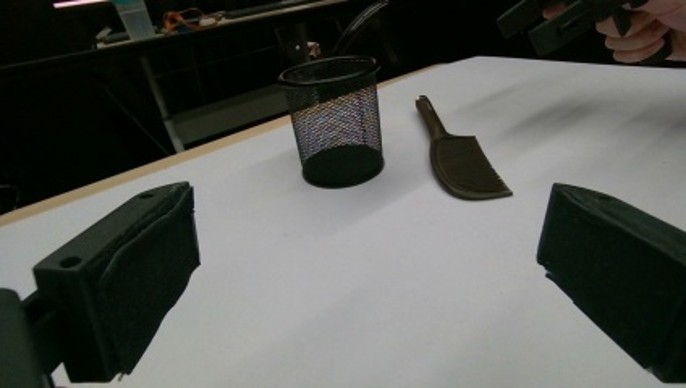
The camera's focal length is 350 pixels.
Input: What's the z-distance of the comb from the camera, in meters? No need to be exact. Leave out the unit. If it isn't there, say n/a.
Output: 0.33
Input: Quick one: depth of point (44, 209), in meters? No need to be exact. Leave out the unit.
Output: 0.38
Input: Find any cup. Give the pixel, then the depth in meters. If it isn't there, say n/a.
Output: (335, 122), 0.30 m
